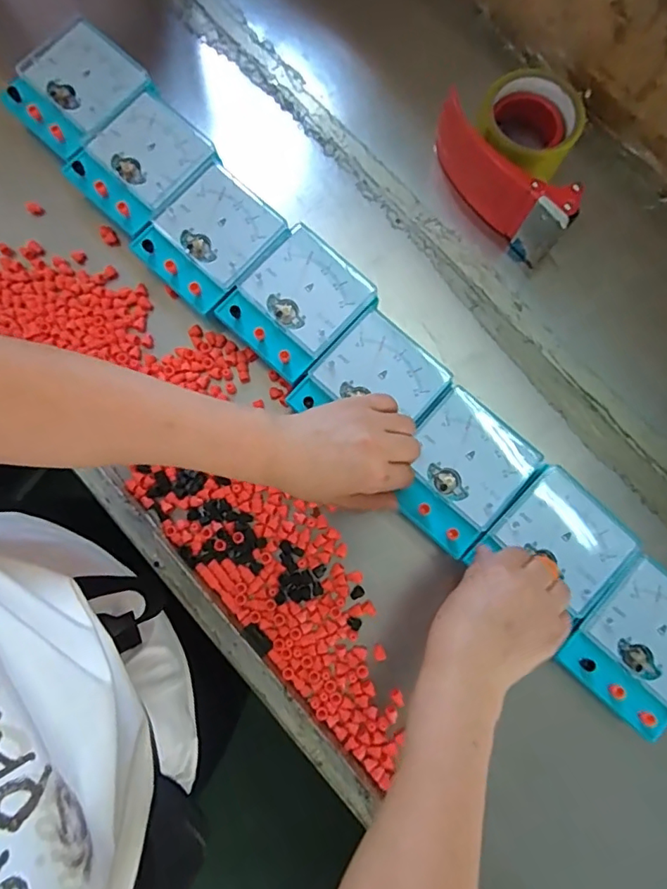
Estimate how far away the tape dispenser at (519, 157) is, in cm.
49.3
